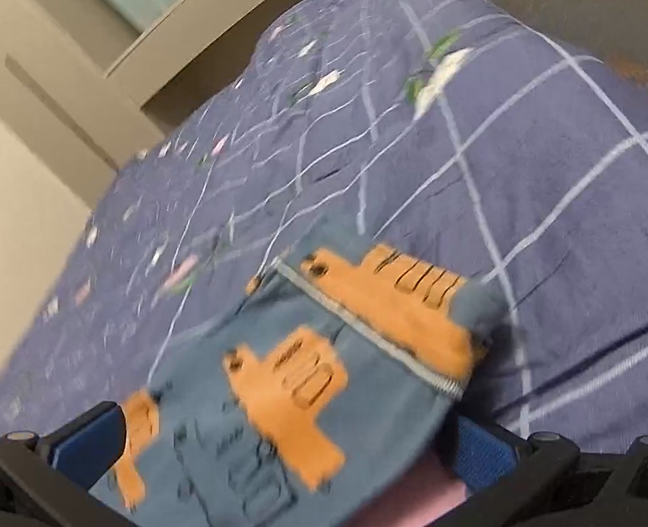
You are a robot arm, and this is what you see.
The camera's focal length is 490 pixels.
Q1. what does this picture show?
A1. a gripper is at a piece of blue-grey fabric with orange animal-like prints, lying on a purple bedspread.

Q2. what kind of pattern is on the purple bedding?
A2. pale crisscrossing lines and small flowers

Q3. what is distance of the pants at (310, 380) to the camera
A3. 142 mm

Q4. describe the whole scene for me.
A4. a tilted view looks across a purple bedspread with pale lines and little flowers. a blue-grey cloth item with orange animal-like shapes lies on it, between the dark gripper's two blue-padded fingers. beige furniture or paneling is in the background at the upper left.

